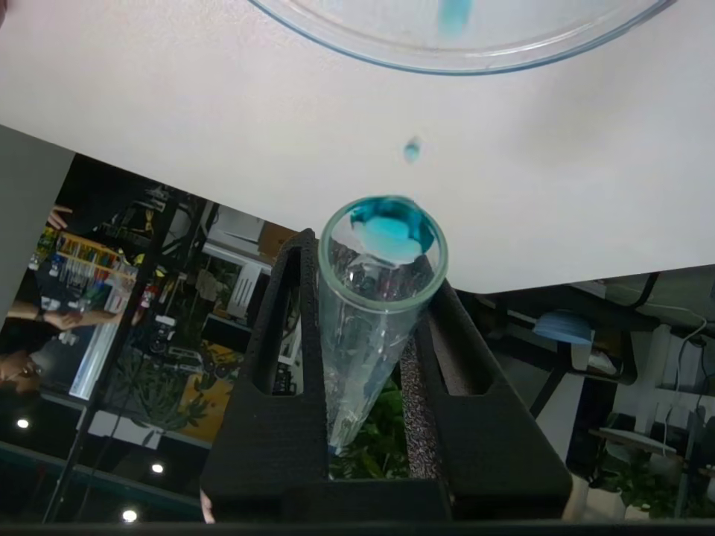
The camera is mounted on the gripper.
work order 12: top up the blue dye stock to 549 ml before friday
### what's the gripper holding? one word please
tube

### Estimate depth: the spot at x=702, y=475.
2.57 meters.

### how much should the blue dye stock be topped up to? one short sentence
it should be topped up to 549 ml.

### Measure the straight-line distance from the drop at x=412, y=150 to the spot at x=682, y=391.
3.11 meters.

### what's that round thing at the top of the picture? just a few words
a clear shallow dish

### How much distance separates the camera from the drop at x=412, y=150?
0.24 meters.

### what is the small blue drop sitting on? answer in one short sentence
the blue drop is on the white table.

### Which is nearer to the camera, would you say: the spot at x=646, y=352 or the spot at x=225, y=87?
The spot at x=225, y=87.

